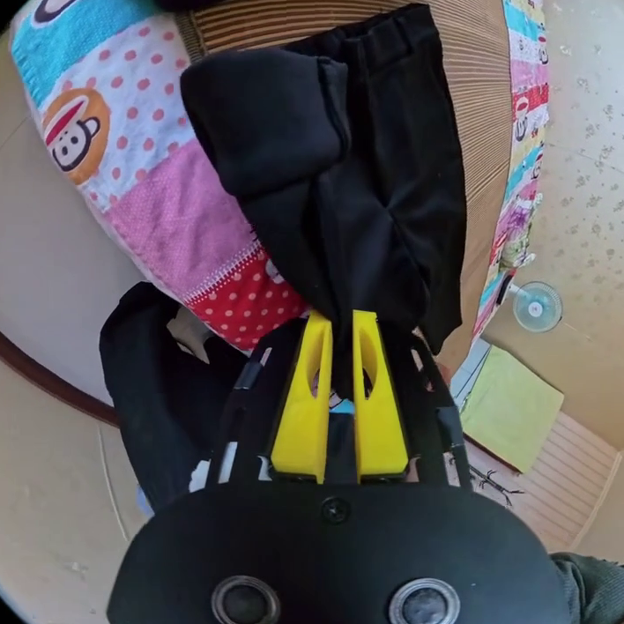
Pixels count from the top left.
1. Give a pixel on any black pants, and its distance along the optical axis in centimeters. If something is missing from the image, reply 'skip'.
column 360, row 176, 27.1 centimetres
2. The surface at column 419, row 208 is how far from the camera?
35.7 centimetres
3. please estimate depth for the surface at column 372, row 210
29.9 centimetres
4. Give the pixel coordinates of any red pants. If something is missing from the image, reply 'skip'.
skip
